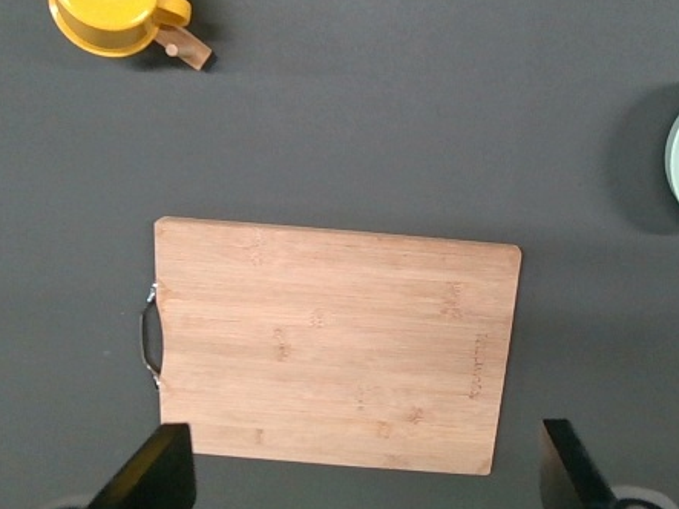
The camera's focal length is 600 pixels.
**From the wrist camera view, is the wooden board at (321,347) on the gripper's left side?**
yes

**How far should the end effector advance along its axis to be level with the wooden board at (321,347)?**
~38.9 cm

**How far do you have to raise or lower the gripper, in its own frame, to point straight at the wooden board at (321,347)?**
7.8 cm down

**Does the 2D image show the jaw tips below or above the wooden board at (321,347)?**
below

